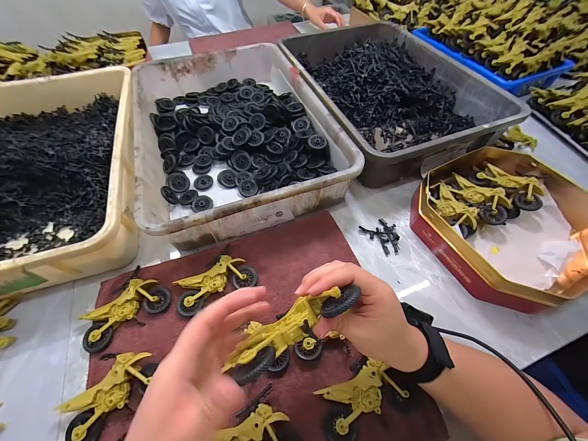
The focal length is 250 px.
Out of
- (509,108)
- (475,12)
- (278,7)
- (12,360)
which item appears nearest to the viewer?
(12,360)

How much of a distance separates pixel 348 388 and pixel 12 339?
0.47 m

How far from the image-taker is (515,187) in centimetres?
43.4

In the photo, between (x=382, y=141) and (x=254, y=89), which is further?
(x=254, y=89)

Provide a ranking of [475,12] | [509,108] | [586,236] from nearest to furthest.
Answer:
[586,236] < [509,108] < [475,12]

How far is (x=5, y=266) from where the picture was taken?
30.6 centimetres

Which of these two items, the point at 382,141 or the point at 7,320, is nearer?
the point at 7,320

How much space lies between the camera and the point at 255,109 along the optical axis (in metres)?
0.55

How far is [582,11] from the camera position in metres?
0.71

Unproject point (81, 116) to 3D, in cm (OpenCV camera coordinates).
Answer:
(-53.0, -25.9, 61.6)

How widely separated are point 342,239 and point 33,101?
2.595 ft

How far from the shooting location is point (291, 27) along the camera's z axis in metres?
0.93

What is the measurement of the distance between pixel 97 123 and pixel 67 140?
13.9 cm

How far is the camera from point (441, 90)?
2.047 feet

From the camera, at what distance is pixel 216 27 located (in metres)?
0.95

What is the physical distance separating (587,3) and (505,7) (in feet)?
0.91

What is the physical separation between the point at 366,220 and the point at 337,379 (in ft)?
0.85

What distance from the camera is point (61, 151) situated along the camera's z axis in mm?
468

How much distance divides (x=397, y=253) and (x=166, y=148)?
500mm

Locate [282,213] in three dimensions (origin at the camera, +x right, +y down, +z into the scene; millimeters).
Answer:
(-20, -12, 421)

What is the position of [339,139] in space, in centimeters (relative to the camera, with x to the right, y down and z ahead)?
(8.2, -14.7, 44.8)

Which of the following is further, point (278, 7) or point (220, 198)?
point (278, 7)

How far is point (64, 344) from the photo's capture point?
0.35m
